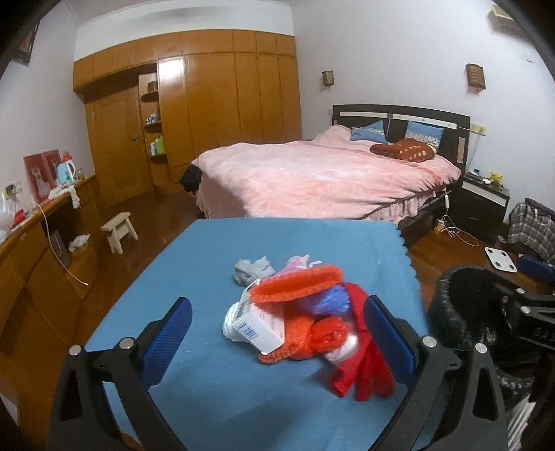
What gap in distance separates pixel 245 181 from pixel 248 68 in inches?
114.93

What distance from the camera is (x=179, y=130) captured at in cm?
246.8

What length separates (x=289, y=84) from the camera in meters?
2.90

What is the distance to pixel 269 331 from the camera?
212 millimetres

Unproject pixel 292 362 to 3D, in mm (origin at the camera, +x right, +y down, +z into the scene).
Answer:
(19, 160, 237)

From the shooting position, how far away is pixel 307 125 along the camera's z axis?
10.679 feet

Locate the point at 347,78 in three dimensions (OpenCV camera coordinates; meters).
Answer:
(0.943, -2.145, 2.180)

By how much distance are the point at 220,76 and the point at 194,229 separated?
2958 mm

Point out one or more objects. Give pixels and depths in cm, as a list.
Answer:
- table [215,250]: 48.5 cm

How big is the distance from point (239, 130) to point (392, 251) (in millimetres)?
3096

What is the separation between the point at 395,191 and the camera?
0.92 m

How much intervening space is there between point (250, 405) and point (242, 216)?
2.153 feet

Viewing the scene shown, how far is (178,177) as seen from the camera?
2.77 m

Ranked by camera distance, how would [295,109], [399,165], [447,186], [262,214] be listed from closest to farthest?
1. [262,214]
2. [399,165]
3. [447,186]
4. [295,109]

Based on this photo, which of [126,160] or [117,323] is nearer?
[117,323]

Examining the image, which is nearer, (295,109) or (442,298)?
(442,298)

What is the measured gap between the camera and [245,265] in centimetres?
35.5

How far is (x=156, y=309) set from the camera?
32.2 cm
